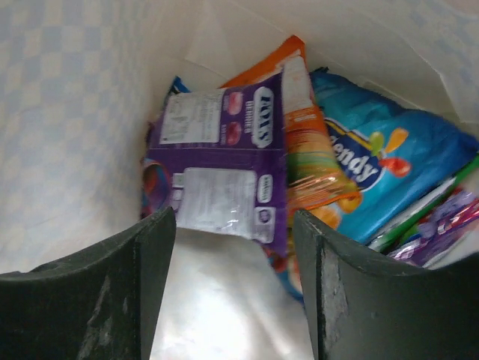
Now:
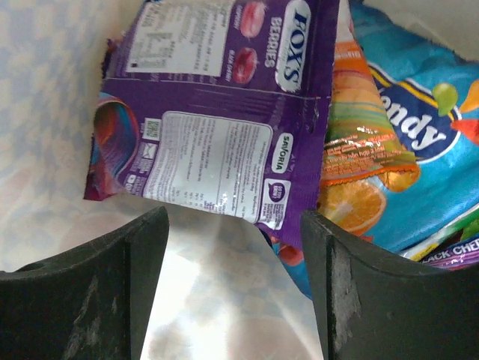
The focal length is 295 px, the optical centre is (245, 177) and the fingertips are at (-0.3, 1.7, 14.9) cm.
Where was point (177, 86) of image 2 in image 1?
[191, 151]
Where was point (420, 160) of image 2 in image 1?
[362, 189]
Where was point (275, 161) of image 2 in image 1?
[260, 195]
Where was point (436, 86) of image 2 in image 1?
[371, 134]
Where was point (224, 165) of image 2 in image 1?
[226, 200]
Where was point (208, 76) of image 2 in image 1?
[210, 142]
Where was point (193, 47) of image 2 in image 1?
[200, 125]
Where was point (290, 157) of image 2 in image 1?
[272, 191]
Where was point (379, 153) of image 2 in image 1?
[331, 186]
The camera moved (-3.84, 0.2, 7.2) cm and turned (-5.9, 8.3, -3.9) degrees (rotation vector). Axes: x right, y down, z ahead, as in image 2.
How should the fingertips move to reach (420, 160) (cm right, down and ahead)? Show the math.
Same point in image 1: (362, 189)
Lens distortion: small
Without the rotation = (362, 189) rotated by (5.9, -8.3, 3.9) degrees = (315, 165)
Parallax in x = 315 − 420 = -105 px
Pixels from centre = 315 − 245 = 70 px
Depth = (focal length × move right − pixels from centre × move ahead) ÷ parallax = (295 × (-3.84) − 70 × 7.2) ÷ (-105) = (-1132.8 − 504) ÷ (-105) = -1636.8 ÷ (-105) = 15.6 cm
Right of the camera = (x − centre x) × depth ÷ focal length = (420 − 245) × 15.6 ÷ 295 = 9.3 cm
Down from the camera = (y − centre y) × depth ÷ focal length = (160 − 177) × 15.6 ÷ 295 = -0.9 cm
Offset = (right, down, depth) − fingertips = (9.3, -0.9, 15.6) − (-0.3, 1.7, 14.9) = (9.6, -2.6, 0.7) cm
Between the fingers? no
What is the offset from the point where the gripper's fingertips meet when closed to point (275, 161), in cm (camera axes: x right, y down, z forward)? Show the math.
Same point in image 1: (260, 195)
Lens distortion: small
Without the rotation = (260, 195) rotated by (5.9, -8.3, 3.9) degrees = (217, 164)
Parallax in x = 217 − 275 = -58 px
Pixels from centre = 217 − 245 = -28 px
Depth = (focal length × move right − pixels from centre × move ahead) ÷ parallax = (295 × (-3.84) − (-28) × 7.2) ÷ (-58) = (-1132.8 − (-201.6)) ÷ (-58) = -931.2 ÷ (-58) = 16.1 cm
Right of the camera = (x − centre x) × depth ÷ focal length = (275 − 245) × 16.1 ÷ 295 = 1.6 cm
Down from the camera = (y − centre y) × depth ÷ focal length = (161 − 177) × 16.1 ÷ 295 = -0.9 cm
Offset = (right, down, depth) − fingertips = (1.6, -0.9, 16.1) − (-0.3, 1.7, 14.9) = (1.9, -2.6, 1.2) cm
Between the fingers? no
